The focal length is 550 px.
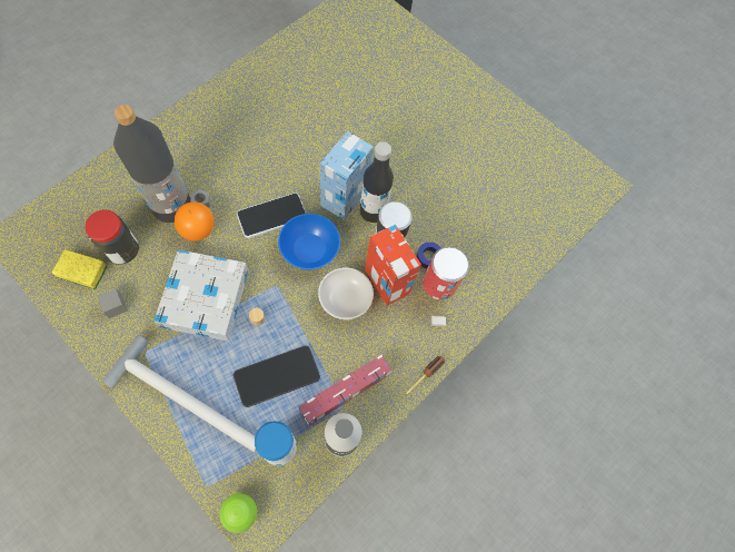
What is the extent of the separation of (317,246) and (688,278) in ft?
4.72

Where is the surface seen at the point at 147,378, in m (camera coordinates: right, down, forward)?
(-0.423, 0.197, 1.037)

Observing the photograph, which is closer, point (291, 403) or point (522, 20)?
point (291, 403)

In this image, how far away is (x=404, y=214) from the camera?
110.3 centimetres

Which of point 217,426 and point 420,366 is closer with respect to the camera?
point 217,426

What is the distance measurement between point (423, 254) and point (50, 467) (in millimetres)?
1270

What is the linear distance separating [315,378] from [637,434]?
1.18 meters

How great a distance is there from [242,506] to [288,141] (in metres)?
0.80

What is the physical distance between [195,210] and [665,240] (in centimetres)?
166.1

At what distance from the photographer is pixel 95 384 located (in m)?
1.67

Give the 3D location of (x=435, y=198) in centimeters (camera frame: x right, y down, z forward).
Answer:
(15.2, -17.4, 126.4)

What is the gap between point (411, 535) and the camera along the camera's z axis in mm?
1571

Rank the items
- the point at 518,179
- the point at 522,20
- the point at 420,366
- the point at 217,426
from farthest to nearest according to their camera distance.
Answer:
the point at 522,20, the point at 518,179, the point at 420,366, the point at 217,426

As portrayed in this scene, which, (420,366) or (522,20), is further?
(522,20)

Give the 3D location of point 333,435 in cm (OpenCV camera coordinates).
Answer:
(-5.8, 26.7, 91.3)

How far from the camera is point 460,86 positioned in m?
1.39

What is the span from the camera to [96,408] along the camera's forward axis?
1.64 m

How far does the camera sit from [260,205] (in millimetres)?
1217

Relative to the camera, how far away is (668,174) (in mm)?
2121

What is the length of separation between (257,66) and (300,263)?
0.55 meters

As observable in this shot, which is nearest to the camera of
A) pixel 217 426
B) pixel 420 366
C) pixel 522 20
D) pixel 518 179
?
pixel 217 426

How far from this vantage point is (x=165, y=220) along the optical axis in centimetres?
118.7

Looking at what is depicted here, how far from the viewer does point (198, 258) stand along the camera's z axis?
44.05 inches
